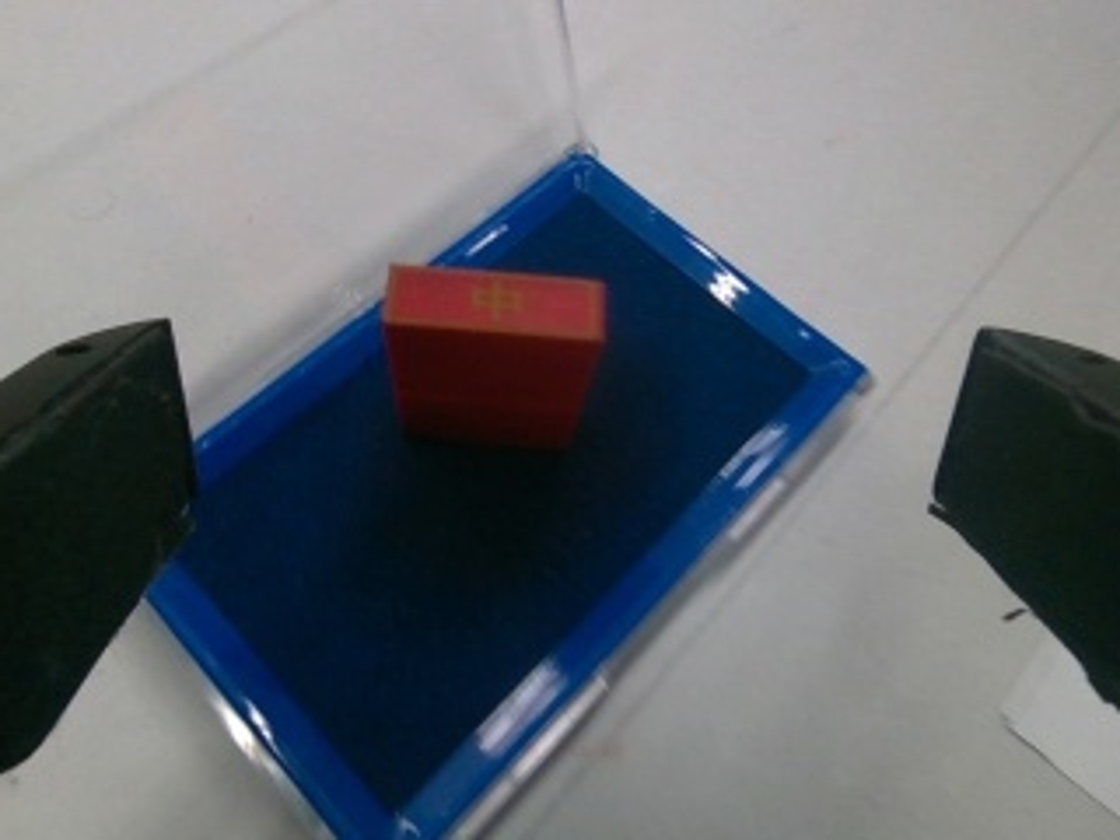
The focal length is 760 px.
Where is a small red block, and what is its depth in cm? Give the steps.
Pixel: (495, 355)
Opposite edges: (386, 347), (595, 366)
Size in the image = √((595 - 386)² + (366 - 347)²) = 210 px
True size ≈ 3.2 cm
Depth = focal length × true size / size in the image = 760 × 3.2 / 210 = 11.6 cm
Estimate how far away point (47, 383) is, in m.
0.071
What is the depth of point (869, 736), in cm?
14.1
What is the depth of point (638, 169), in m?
0.199
